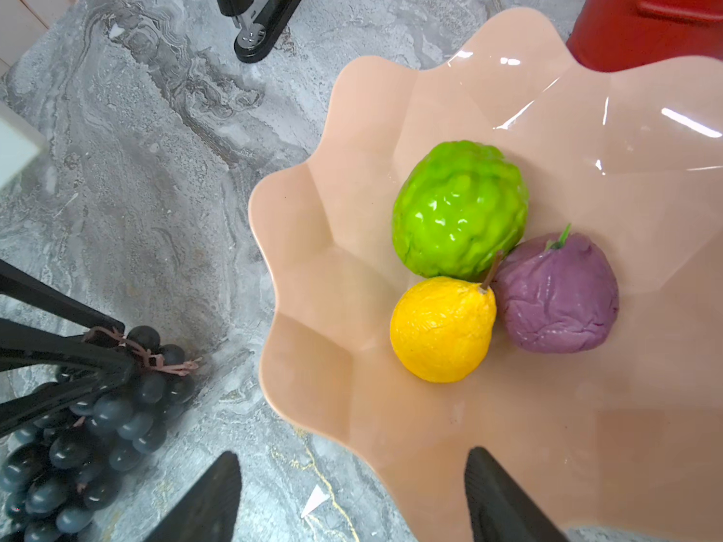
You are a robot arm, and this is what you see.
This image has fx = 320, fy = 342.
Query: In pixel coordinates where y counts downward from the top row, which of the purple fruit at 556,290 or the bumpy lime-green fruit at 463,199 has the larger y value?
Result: the purple fruit
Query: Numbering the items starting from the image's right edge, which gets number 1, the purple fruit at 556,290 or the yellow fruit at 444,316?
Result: the purple fruit
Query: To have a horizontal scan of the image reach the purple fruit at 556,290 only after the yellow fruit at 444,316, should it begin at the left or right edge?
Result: left
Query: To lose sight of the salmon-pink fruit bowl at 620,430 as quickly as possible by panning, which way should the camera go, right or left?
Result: left
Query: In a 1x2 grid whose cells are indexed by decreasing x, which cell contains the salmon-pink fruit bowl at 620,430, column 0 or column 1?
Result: column 0
